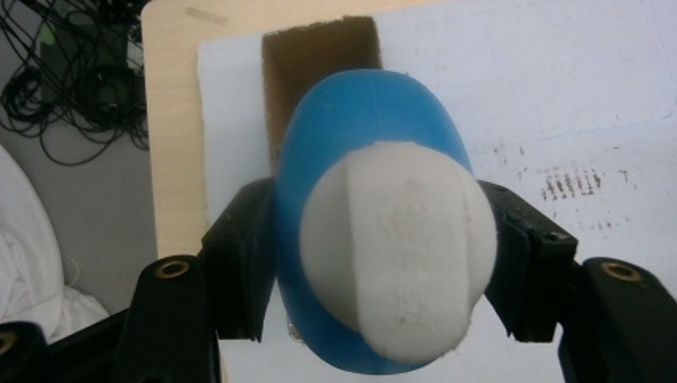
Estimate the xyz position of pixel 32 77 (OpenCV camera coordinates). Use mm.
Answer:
(-1134, -425, 1275)

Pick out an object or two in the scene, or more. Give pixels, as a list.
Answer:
- white cap [399, 248]

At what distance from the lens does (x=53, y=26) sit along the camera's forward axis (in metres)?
1.254

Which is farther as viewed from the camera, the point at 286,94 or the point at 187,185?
the point at 187,185

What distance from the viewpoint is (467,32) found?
0.451 meters

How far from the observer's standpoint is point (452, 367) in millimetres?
403

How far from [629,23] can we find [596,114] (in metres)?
0.128

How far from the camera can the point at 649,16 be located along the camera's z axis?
1.432 ft

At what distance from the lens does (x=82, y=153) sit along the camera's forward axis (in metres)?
1.225

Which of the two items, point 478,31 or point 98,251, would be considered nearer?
point 478,31

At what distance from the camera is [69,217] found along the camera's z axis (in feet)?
3.931

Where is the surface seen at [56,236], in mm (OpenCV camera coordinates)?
(-978, 156, 1191)

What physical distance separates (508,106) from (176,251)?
0.472 meters

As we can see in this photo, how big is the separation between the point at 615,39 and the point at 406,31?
0.263 metres

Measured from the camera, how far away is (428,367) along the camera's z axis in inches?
15.92

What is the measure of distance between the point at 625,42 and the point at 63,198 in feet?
5.112

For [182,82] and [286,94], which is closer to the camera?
[286,94]

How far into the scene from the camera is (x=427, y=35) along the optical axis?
0.454m
